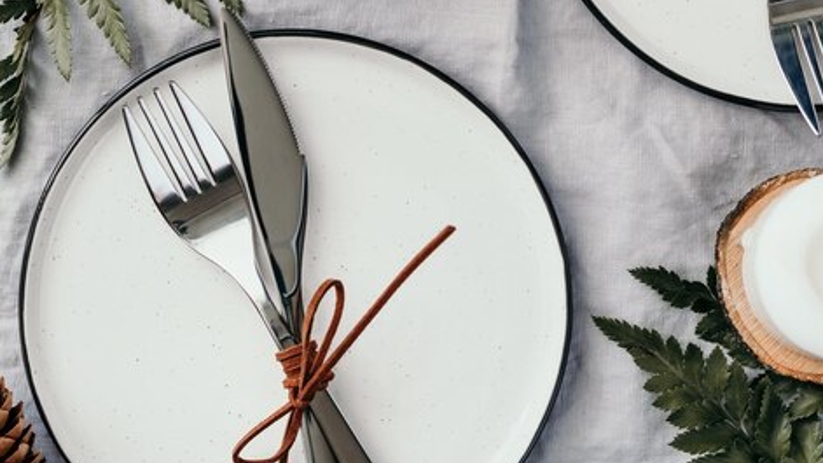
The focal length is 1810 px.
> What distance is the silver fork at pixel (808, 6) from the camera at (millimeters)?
Roughly 655 millimeters from the viewpoint.
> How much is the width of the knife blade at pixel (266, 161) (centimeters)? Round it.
Around 2 centimeters across.
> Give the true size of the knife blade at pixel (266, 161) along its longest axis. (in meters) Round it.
Roughly 0.11 meters.
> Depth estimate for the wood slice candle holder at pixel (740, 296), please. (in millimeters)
Its depth is about 641 millimeters.
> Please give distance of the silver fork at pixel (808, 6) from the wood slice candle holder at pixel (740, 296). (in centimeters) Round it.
Somewhere around 11 centimeters.
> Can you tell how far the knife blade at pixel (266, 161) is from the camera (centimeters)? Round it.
Somewhere near 65 centimeters.
